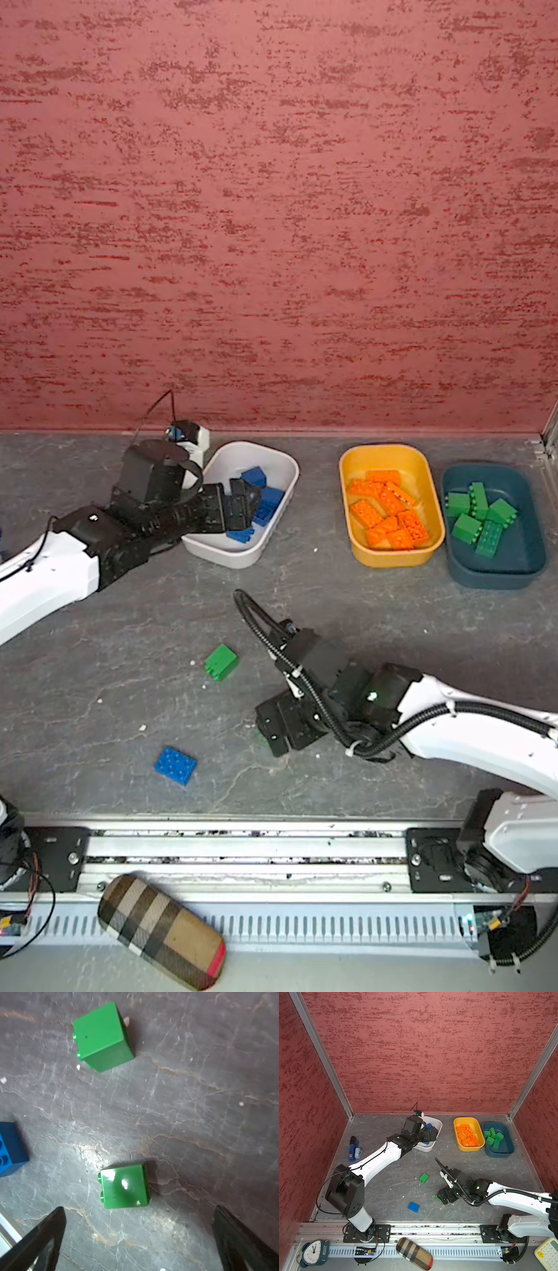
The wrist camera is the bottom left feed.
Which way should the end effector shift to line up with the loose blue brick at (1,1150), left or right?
Left.
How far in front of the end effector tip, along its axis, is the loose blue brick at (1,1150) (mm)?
74 millimeters.
